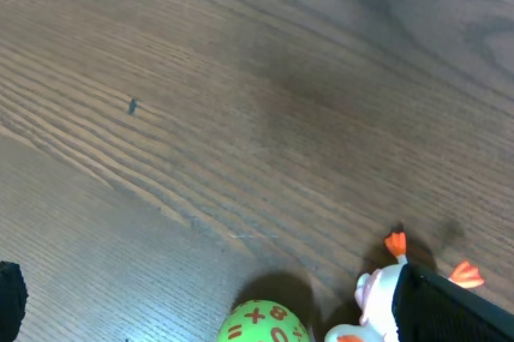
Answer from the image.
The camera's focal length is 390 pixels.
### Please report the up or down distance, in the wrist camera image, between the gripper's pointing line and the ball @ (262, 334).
Down 14.8 centimeters.

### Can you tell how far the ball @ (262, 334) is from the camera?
About 25.2 centimeters.

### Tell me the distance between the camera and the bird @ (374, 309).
About 26.2 centimeters.

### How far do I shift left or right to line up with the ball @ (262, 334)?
Right 4.0 centimeters.

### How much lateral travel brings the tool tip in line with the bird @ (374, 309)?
Right 11.7 centimeters.

